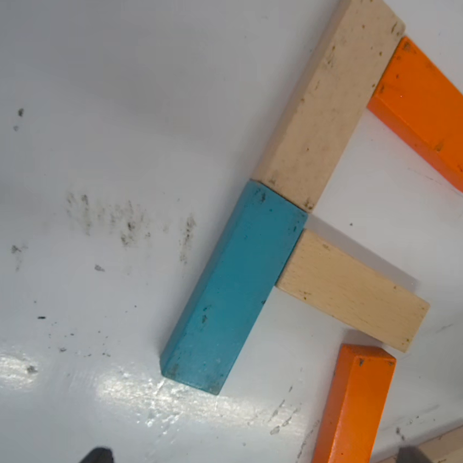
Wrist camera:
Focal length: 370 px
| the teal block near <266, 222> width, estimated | 1.2 inches |
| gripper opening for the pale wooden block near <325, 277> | 1.1 inches |
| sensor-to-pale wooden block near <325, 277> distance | 7.0 inches |
